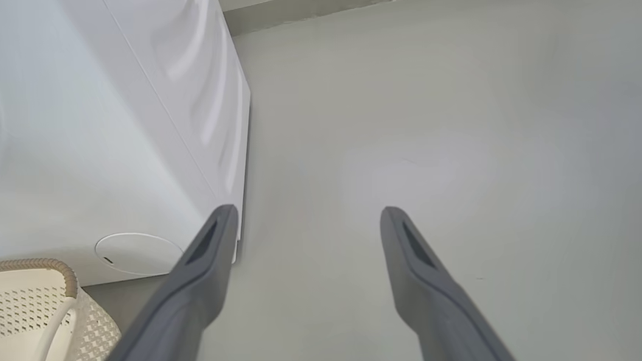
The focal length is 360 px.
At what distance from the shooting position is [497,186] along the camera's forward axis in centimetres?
50.0

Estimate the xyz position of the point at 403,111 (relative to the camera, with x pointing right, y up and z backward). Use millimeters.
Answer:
(141, 119, -630)

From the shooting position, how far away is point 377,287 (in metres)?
0.44

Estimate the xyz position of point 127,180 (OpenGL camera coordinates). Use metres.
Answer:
(-0.190, 0.000, -0.342)

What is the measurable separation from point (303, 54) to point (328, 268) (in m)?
0.52

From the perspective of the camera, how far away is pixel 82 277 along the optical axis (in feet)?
1.54

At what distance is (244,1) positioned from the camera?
34.74 inches

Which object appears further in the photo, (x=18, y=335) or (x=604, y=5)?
(x=604, y=5)

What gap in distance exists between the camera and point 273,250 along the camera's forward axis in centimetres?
49.7

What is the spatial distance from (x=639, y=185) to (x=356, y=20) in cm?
64.0

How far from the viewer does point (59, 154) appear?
30.9 cm

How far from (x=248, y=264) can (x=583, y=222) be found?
1.364 ft

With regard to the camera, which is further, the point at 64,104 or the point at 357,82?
the point at 357,82

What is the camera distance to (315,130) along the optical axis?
640 mm

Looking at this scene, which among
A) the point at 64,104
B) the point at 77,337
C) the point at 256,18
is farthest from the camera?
the point at 256,18

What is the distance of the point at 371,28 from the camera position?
32.53 inches

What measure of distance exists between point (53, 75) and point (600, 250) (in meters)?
0.56

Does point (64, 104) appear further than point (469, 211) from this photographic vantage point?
No

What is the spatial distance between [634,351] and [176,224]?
47.1cm

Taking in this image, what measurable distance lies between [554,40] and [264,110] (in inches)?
22.18

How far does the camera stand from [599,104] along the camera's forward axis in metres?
0.56

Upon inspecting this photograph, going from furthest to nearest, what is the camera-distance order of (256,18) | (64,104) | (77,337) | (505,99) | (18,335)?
(256,18) > (505,99) > (18,335) > (77,337) > (64,104)

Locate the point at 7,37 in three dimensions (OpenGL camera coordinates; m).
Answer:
(-0.220, 0.100, -0.226)
